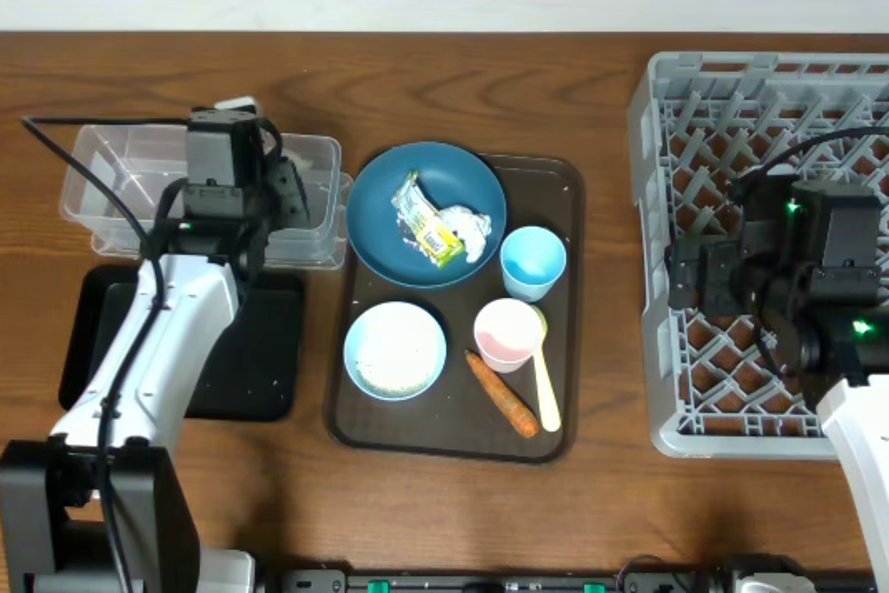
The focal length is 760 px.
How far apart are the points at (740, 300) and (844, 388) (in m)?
0.182
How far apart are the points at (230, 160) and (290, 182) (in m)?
0.136
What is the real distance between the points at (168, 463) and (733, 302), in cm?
49.5
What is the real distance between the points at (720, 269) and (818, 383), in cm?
17.5
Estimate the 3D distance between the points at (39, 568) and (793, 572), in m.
0.603
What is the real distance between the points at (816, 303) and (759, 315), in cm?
8.4
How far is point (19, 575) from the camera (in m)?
0.436
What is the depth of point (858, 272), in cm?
54.5
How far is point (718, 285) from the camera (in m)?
0.674
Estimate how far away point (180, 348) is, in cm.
50.4
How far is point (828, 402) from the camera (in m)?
0.506
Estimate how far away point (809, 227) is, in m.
0.558
